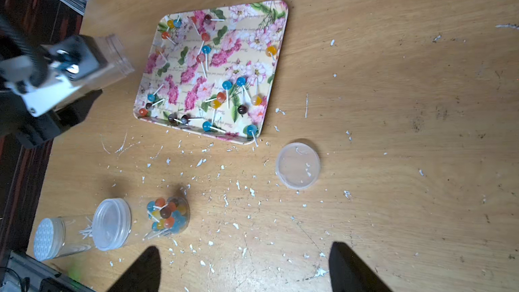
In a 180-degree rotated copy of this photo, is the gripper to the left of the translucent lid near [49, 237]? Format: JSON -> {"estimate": "yes"}
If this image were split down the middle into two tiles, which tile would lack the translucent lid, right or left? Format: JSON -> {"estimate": "right"}
